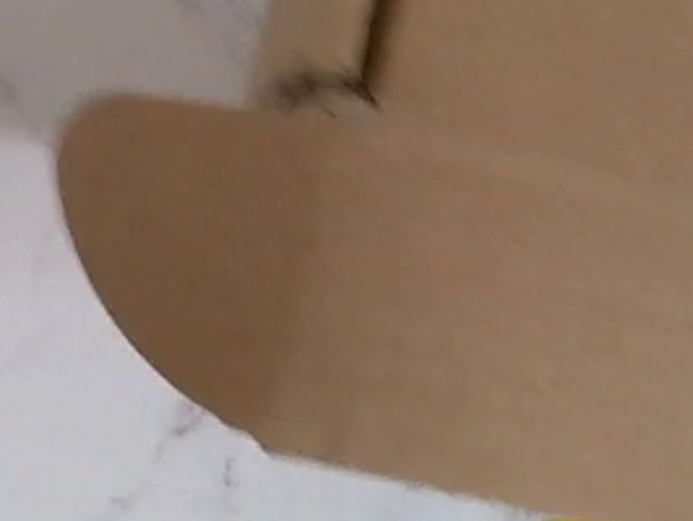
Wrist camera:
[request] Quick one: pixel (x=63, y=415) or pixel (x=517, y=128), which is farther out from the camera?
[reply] pixel (x=63, y=415)
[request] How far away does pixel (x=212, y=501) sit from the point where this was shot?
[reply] 258 millimetres
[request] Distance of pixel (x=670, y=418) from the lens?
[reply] 159 millimetres
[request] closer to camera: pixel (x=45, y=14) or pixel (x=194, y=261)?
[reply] pixel (x=194, y=261)
